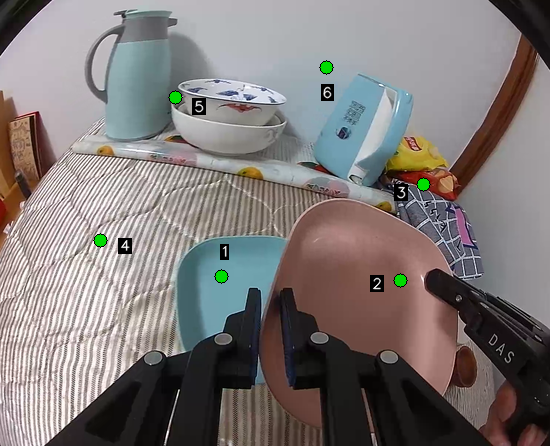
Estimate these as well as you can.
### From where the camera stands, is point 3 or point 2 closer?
point 2

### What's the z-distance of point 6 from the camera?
38.0 cm

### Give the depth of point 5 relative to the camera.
39.1 cm

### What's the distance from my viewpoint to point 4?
20.8 cm

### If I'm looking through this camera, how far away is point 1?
22.1 cm

